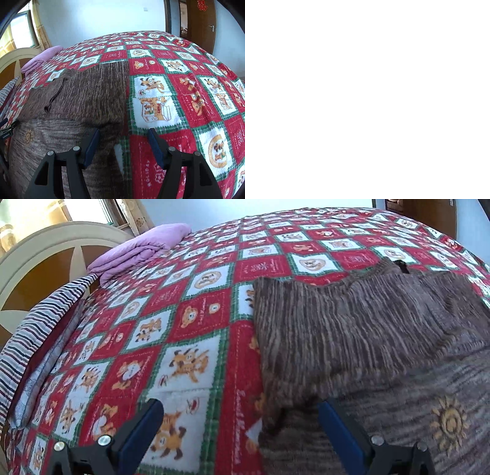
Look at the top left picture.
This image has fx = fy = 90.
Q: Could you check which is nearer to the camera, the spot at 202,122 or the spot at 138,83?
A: The spot at 202,122.
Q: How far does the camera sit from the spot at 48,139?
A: Roughly 127 mm.
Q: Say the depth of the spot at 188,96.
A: Roughly 150 mm.
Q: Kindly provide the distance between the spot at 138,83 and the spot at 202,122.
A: Roughly 146 mm.
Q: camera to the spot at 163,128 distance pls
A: Roughly 120 mm.
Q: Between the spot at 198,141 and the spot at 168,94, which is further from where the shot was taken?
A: The spot at 168,94.
